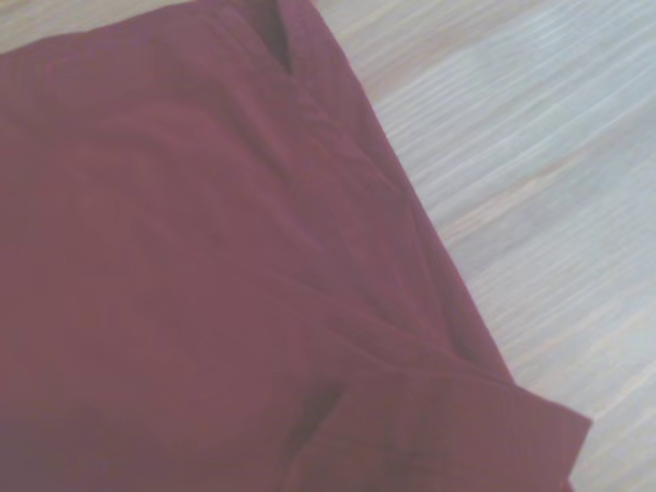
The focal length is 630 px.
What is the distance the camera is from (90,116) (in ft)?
0.621

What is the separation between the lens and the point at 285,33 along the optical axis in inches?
7.74

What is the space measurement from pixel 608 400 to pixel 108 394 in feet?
0.464

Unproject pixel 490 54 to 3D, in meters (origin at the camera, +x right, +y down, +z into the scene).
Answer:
(0.052, -0.061, 0.200)

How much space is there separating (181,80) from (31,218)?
0.197 feet

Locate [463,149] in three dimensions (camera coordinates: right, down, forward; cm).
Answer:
(4.2, -3.0, 19.2)

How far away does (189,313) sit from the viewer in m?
0.178

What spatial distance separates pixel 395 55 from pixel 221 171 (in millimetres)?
65

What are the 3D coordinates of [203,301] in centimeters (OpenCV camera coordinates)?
(-3.5, 1.5, 17.9)

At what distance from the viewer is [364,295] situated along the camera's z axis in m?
0.180

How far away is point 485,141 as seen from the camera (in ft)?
0.633

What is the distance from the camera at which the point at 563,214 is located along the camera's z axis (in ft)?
0.619

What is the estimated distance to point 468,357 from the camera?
184 mm

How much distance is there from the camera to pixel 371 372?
0.633 ft

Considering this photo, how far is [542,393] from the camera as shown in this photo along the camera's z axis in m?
0.181

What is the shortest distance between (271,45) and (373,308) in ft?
0.287

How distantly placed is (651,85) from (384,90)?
0.085m

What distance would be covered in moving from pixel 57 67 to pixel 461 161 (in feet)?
0.411
